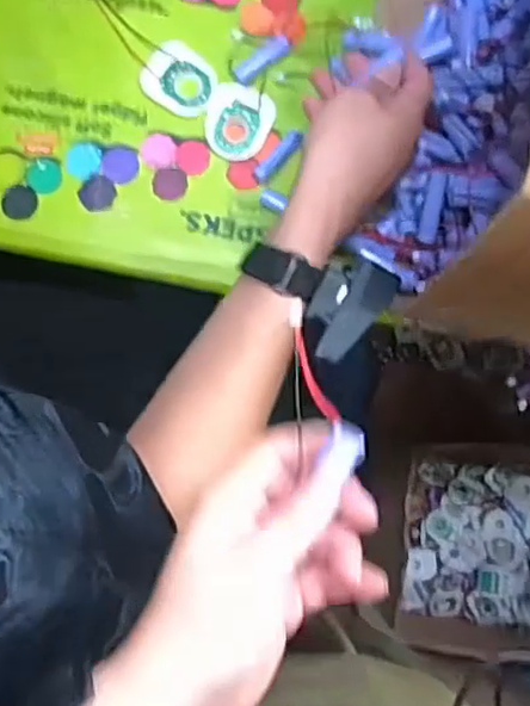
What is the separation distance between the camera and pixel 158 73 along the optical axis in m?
0.597

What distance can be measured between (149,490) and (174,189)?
0.883 feet

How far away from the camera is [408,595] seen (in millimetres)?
1322

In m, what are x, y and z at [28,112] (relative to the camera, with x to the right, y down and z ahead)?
(-0.189, -0.191, 0.591)

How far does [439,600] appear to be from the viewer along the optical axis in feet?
4.295

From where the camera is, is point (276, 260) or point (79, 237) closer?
point (276, 260)

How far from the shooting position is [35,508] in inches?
11.62

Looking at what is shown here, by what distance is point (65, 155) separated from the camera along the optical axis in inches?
23.27

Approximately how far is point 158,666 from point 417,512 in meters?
1.101

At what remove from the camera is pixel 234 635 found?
0.279 m

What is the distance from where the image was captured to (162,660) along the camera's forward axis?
27.7cm

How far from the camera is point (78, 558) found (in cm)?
31.4

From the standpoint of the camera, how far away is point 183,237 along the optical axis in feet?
1.964

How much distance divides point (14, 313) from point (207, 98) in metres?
0.295

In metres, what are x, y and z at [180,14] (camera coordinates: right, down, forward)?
(-0.069, -0.272, 0.601)

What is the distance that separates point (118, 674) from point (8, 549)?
0.061m

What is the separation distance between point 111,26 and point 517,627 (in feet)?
3.702

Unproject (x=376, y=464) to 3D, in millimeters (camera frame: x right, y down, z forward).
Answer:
(186, 187, 1310)

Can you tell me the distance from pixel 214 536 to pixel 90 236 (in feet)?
1.200
